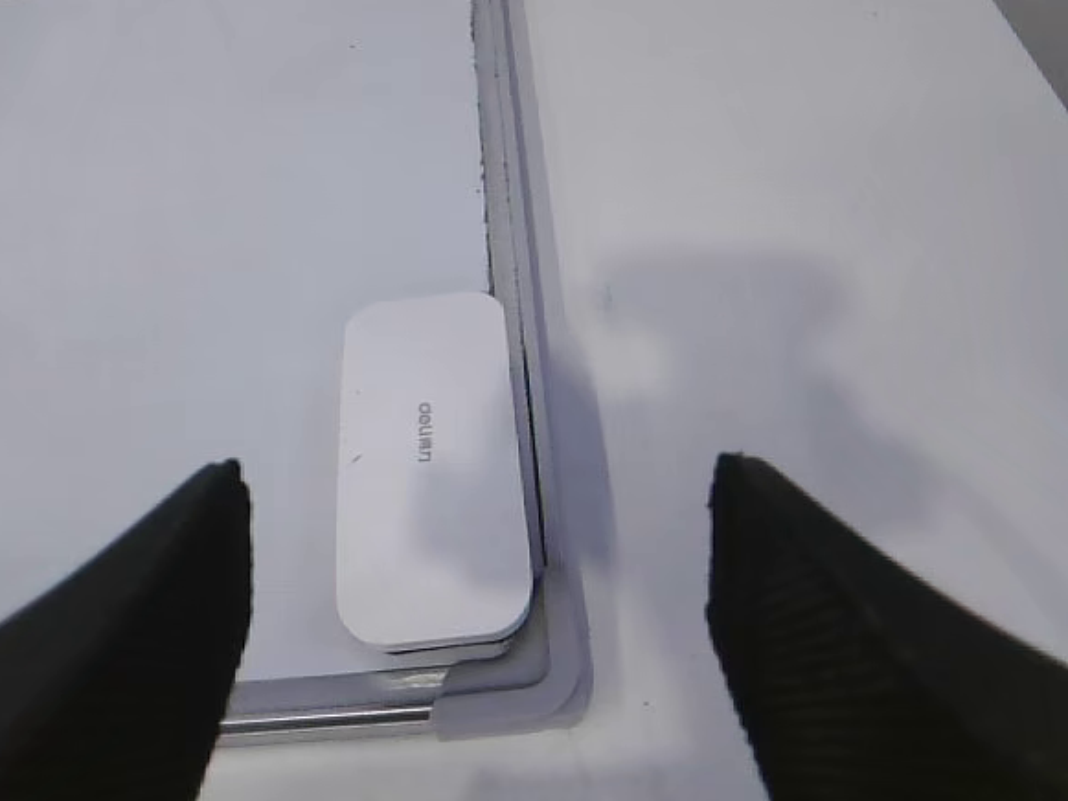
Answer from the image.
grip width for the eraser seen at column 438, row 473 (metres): 0.061
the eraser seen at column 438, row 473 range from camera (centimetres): 29.6
